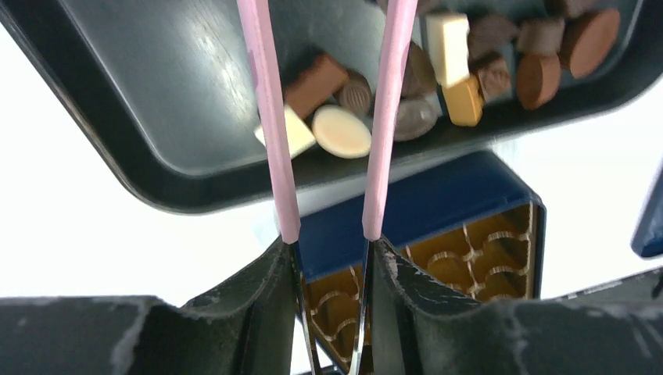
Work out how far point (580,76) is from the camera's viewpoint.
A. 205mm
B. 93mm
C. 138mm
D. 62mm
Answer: A
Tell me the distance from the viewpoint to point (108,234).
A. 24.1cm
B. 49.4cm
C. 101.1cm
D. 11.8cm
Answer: A
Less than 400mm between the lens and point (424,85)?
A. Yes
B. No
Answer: A
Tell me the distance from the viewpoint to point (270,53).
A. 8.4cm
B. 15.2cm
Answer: A
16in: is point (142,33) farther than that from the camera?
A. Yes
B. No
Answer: B
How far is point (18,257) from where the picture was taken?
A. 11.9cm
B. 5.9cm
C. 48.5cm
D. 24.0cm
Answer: D
